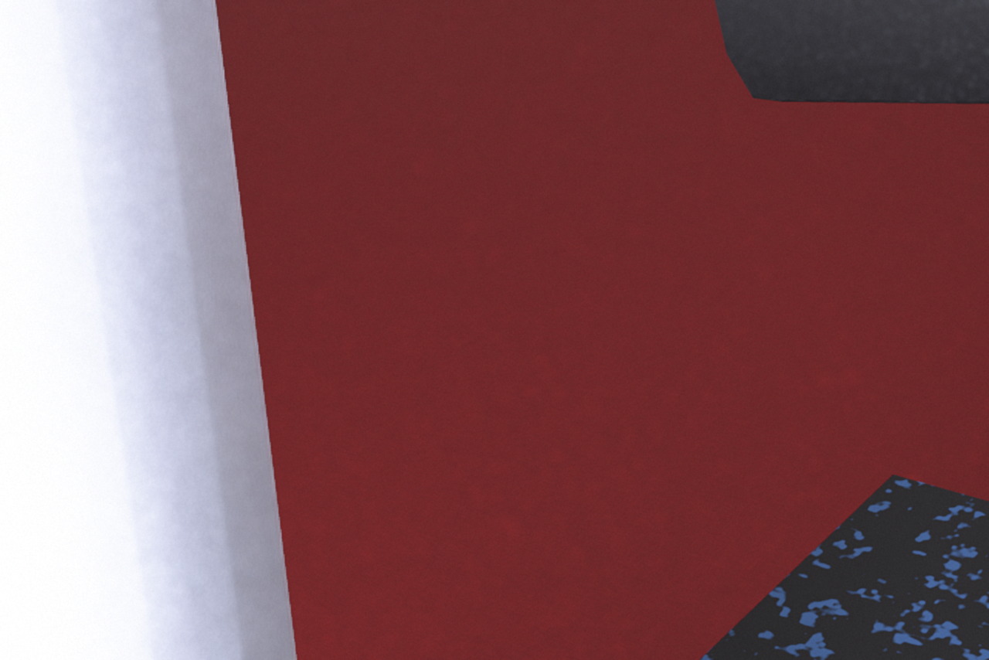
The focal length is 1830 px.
[INFO] the spot at pixel [100, 230] z distance from camera: 11.4 inches
[INFO] the spot at pixel [209, 482] z distance from camera: 12.3 inches
[INFO] the spot at pixel [220, 205] z distance from camera: 12.3 inches
[INFO] the spot at pixel [324, 579] z distance from camera: 80.2 inches
[INFO] the spot at pixel [702, 386] z distance from camera: 89.2 inches
[INFO] the spot at pixel [170, 387] z distance from camera: 11.9 inches
[INFO] point-to-point distance the spot at pixel [209, 482]–the spot at pixel [100, 230]: 2.0 inches
